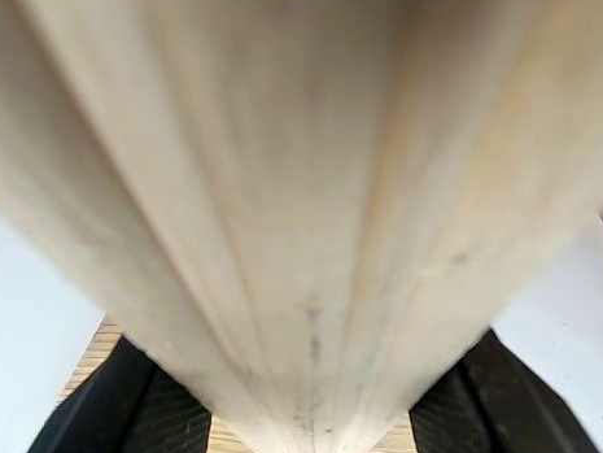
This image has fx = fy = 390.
> Pixel (205, 365) or pixel (602, 356), farther from camera? Tell me briefly.
The farther one is pixel (602, 356).
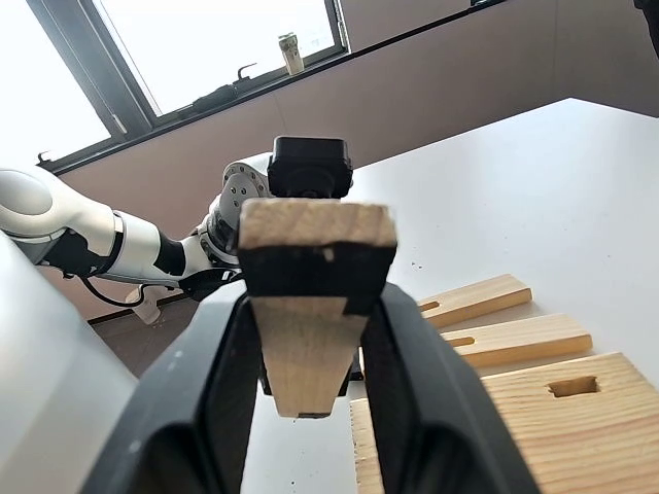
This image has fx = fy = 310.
> Pixel (602, 364) or the leg at (307, 345), farther from camera? Tell me briefly.
The farther one is pixel (602, 364).
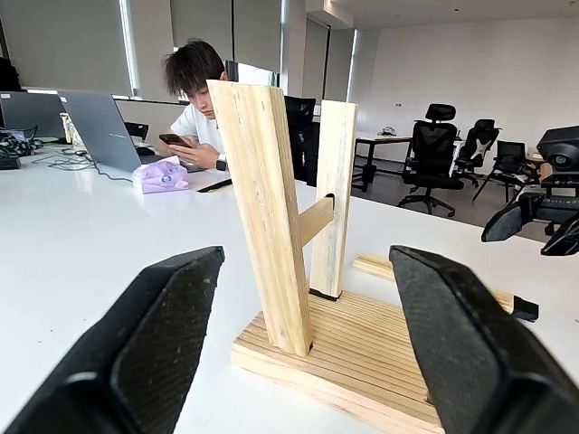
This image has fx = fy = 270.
> Pixel (435, 391) or pixel (562, 246), farther from camera? Tell me briefly.
The farther one is pixel (562, 246).
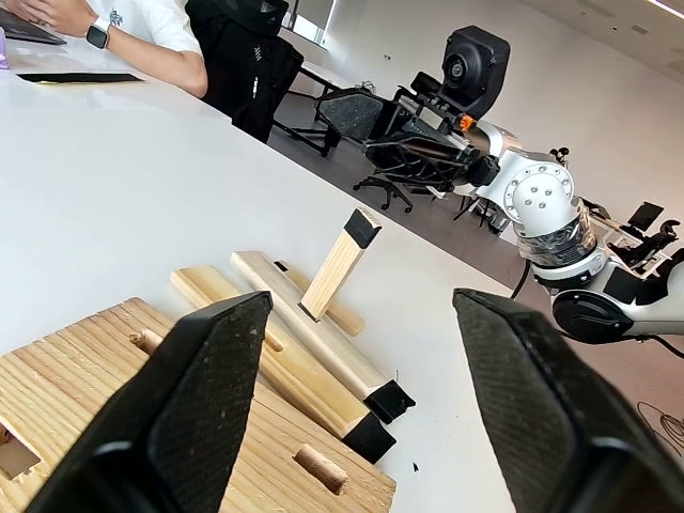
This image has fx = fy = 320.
> Pixel (295, 267) or the board at (64, 390), farther from camera? Tell me briefly.
The farther one is pixel (295, 267).
